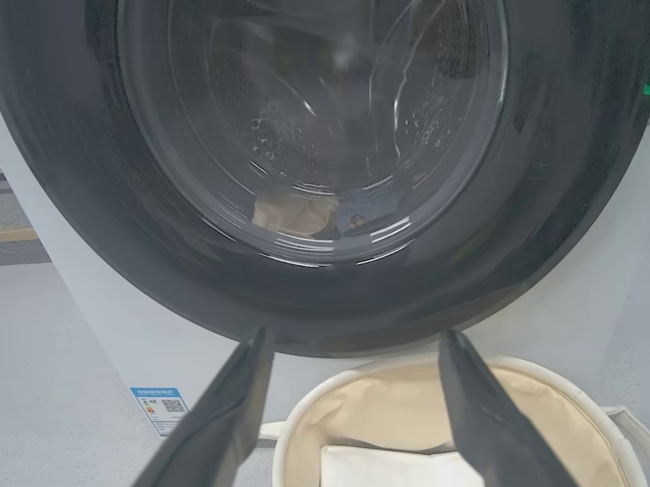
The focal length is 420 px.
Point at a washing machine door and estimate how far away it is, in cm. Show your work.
Location: (575, 170)
Edges: (36, 179), (620, 179)
Apparent size = 620 - 36 = 584 px
Real size ~ 45.0 cm
Distance = focal length * real size / apparent size = 420 * 45.0 / 584 = 32.4 cm
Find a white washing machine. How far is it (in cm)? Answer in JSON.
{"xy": [110, 340], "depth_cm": 50.5}
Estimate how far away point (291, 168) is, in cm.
43.5
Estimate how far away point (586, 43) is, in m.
0.27
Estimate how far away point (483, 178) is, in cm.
35.2
